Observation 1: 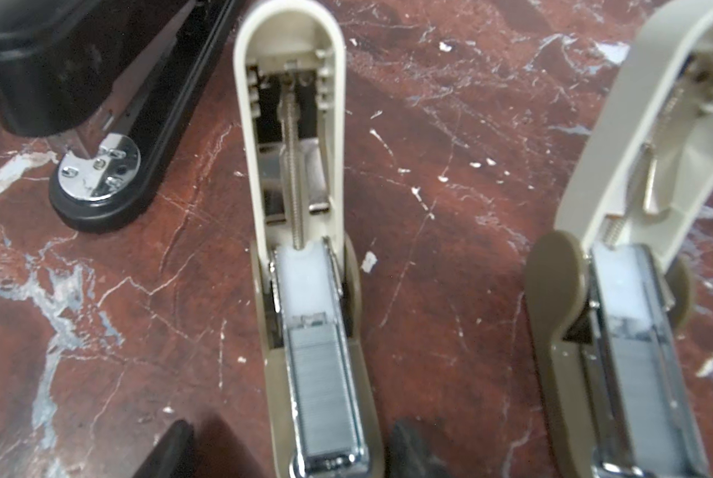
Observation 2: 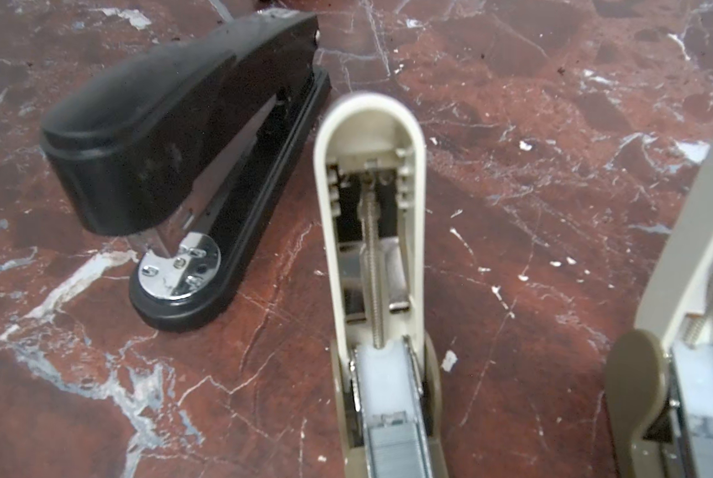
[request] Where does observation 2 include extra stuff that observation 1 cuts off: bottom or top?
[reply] top
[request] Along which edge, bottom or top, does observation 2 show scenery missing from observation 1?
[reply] top
